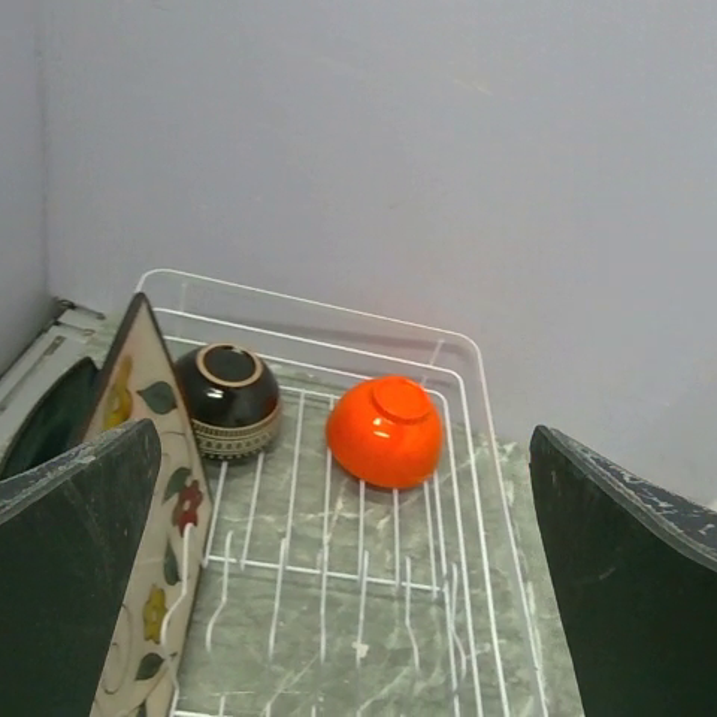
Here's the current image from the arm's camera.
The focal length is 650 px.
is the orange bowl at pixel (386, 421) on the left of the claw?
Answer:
No.
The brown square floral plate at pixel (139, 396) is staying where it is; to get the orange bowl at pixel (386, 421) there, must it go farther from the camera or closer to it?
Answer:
Closer.
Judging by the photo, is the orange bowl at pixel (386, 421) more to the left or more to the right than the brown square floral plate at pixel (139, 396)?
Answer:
Right.
